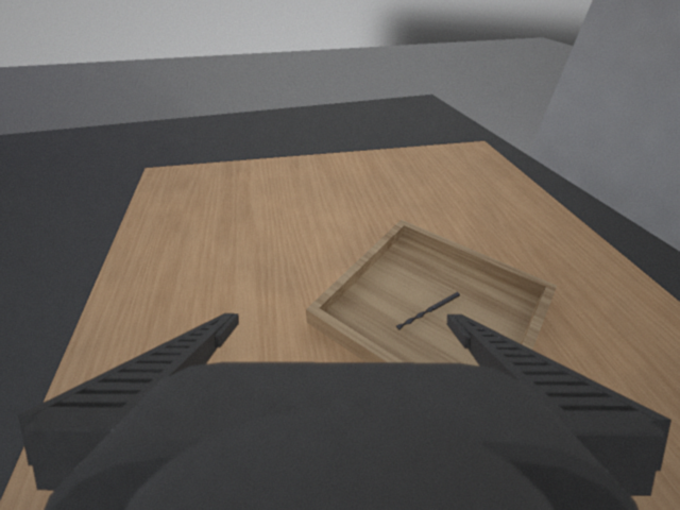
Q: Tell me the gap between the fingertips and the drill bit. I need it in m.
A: 0.092
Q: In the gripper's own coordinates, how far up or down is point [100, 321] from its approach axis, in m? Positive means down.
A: 0.027
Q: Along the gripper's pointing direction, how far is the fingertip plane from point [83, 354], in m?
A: 0.041
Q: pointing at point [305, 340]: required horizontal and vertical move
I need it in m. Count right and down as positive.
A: (-0.023, 0.036)
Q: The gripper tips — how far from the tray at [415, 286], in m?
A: 0.105
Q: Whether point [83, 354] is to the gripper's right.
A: No
